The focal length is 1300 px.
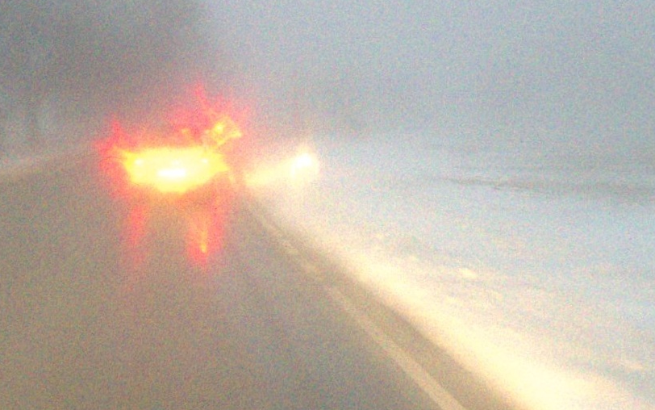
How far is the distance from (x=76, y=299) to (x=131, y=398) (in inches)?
149

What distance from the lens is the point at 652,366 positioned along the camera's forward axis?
8.39 metres

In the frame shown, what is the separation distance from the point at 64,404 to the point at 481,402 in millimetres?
2285

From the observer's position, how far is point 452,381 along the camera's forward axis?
781 cm

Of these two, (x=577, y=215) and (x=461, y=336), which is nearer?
(x=461, y=336)

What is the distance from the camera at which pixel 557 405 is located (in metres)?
7.12

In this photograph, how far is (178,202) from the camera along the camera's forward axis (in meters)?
23.7

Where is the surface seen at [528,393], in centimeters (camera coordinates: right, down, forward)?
(110, 99, 744)

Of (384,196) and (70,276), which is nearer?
(70,276)

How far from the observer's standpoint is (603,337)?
364 inches

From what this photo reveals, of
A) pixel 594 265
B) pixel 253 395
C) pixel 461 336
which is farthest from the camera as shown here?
pixel 594 265

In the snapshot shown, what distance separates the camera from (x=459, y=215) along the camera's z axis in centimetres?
2079

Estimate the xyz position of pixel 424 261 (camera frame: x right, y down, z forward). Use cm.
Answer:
(95, 53, 1318)

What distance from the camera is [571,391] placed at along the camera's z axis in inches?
288

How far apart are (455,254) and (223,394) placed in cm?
731

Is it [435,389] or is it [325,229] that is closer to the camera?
[435,389]

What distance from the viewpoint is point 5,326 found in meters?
9.22

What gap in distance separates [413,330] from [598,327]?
1.40 meters

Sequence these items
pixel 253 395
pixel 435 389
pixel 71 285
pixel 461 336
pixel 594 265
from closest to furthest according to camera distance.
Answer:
pixel 253 395 → pixel 435 389 → pixel 461 336 → pixel 71 285 → pixel 594 265

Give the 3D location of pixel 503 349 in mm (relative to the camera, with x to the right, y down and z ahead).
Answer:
(1098, 858, 8421)

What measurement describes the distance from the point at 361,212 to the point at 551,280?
336 inches

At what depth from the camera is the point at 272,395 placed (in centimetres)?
720

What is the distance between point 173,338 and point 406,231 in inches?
349
